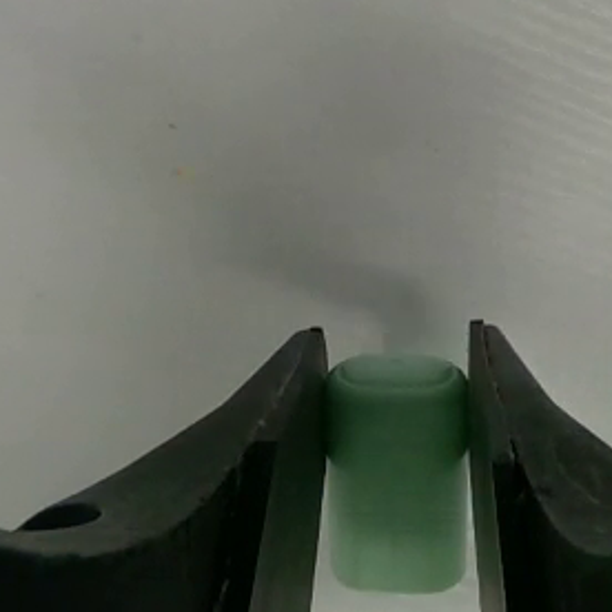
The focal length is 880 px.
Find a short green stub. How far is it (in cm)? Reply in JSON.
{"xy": [393, 404], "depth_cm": 13.4}
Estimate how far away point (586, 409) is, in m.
0.185
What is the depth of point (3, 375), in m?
0.194
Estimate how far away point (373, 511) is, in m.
0.138
